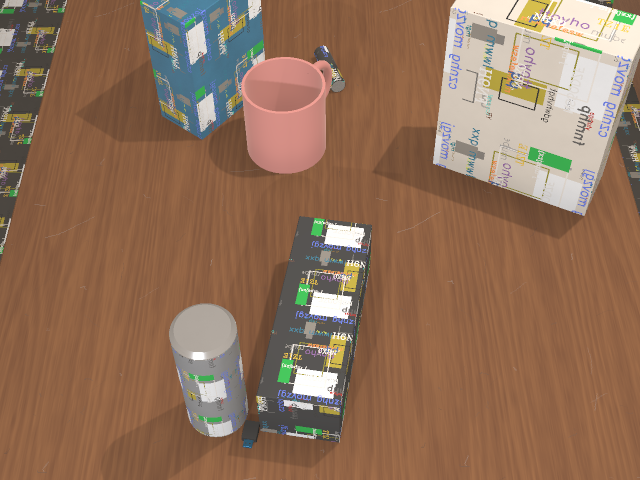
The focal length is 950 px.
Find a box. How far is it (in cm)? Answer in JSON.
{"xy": [315, 330], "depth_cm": 82.5}
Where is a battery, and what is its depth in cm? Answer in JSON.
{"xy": [336, 74], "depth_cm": 110.1}
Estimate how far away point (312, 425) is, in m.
0.809
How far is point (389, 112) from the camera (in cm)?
108.6
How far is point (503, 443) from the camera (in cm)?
82.4
